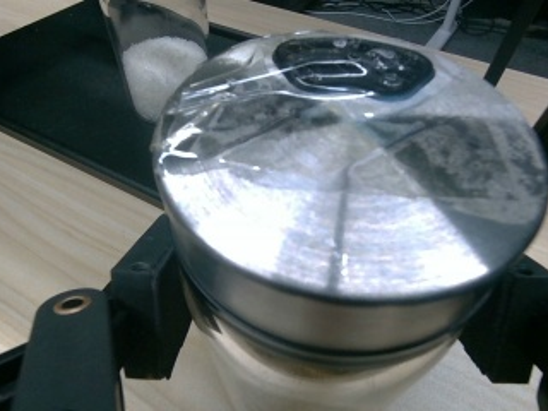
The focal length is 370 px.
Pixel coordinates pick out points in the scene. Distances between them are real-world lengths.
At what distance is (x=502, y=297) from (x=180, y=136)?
6.8 cm

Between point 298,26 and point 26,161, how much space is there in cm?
29.5

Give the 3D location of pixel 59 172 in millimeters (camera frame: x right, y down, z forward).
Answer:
(-141, -22, 245)

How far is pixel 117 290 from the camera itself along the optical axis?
7.1 centimetres

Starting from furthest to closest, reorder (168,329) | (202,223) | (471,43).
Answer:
(471,43) → (168,329) → (202,223)

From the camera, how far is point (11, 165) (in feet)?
0.82

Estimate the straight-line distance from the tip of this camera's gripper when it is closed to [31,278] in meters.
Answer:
0.16

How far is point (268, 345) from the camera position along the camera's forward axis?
0.202 feet

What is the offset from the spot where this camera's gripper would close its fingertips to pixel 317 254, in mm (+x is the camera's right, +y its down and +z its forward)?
(-5, 0, -60)

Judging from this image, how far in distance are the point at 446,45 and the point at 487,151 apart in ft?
7.55

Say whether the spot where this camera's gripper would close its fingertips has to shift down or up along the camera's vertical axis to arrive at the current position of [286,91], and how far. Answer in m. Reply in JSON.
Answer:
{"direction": "up", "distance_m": 0.028}

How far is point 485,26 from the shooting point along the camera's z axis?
213.6 cm

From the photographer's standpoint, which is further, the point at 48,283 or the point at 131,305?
the point at 48,283

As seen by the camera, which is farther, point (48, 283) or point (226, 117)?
point (48, 283)

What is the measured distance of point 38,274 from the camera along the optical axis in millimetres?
196

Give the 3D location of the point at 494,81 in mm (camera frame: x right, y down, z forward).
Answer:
(158, -89, 262)

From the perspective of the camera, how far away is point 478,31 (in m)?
2.11

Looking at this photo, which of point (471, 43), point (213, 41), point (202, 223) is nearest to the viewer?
point (202, 223)

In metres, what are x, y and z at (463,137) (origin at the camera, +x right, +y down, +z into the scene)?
(0.033, -0.012, 0.065)

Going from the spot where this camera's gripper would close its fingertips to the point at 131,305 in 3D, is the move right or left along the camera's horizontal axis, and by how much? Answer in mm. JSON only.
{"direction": "left", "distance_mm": 38}

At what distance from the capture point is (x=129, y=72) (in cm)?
24.7

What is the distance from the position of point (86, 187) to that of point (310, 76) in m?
0.21

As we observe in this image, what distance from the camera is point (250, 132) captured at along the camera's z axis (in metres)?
0.07

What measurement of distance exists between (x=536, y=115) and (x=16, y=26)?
498mm

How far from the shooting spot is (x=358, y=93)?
0.232ft

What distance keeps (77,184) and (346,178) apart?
0.23 meters
